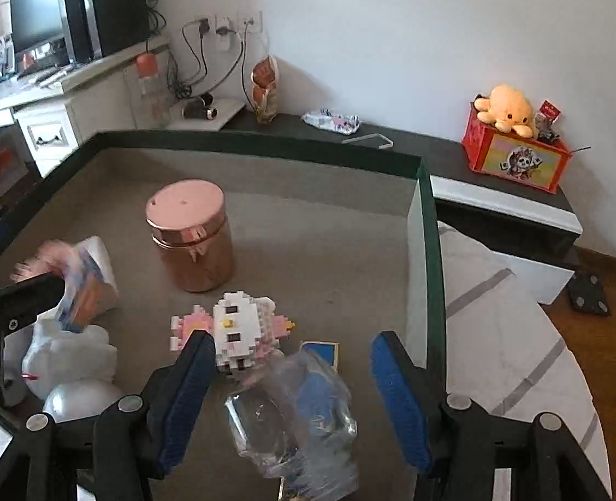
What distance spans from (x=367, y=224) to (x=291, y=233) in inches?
2.19

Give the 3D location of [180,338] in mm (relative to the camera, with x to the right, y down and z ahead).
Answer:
(-61, 43, 151)

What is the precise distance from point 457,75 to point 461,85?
3.8cm

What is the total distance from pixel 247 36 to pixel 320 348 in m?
1.13

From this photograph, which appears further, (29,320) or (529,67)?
(529,67)

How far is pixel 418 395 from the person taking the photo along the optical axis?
77 mm

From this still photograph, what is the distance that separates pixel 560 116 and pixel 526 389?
1177 millimetres

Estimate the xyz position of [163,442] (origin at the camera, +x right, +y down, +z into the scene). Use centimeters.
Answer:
(-3.1, 4.2, 5.9)

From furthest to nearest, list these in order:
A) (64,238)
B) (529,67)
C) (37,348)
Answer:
(529,67) → (64,238) → (37,348)

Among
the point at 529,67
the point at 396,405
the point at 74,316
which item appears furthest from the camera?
the point at 529,67

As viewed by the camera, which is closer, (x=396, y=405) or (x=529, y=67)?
(x=396, y=405)

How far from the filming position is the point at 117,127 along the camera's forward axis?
88.5 centimetres

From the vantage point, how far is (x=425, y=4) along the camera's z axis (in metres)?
0.77

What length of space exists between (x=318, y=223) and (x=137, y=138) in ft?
0.55

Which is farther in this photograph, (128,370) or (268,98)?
(268,98)

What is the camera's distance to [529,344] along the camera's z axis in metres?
0.17

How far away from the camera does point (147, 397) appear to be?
7.1cm

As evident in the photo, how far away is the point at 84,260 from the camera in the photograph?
0.15 m

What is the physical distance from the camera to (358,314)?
188 millimetres

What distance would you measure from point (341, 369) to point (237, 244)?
4.32 inches

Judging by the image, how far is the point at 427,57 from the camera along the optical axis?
2.914 ft

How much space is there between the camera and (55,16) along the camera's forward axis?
78.9cm

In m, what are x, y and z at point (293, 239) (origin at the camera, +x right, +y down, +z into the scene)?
(-0.010, -0.008, 0.230)
